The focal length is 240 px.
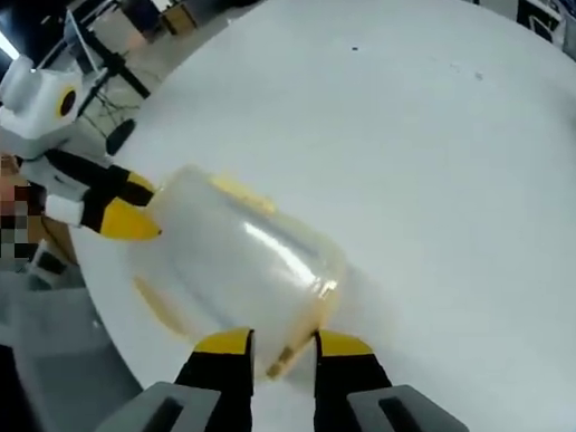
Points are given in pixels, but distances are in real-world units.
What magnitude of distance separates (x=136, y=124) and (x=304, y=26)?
1.500 feet

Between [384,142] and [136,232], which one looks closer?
[136,232]

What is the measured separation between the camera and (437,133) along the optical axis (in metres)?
0.22

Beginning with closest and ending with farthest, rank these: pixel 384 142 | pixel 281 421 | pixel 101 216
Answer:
pixel 101 216 → pixel 281 421 → pixel 384 142

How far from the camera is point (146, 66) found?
2.89 m

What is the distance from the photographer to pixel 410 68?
26.8 centimetres

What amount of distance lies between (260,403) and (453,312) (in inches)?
7.53

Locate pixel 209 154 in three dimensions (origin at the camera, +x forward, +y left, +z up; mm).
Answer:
(309, 109, 86)

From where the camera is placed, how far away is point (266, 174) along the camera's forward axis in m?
0.26

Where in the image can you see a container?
(243, 262)

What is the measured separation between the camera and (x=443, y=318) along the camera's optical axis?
6.06 inches

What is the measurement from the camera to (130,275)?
0.27 meters

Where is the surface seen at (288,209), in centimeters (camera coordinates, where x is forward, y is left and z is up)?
(23.8, -0.1, 0.7)

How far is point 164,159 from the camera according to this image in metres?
0.34

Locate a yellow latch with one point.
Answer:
[282,363]

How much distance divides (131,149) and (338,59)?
0.44m

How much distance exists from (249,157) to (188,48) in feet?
12.16

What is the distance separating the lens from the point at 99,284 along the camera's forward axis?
29.1cm

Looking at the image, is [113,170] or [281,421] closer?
[281,421]
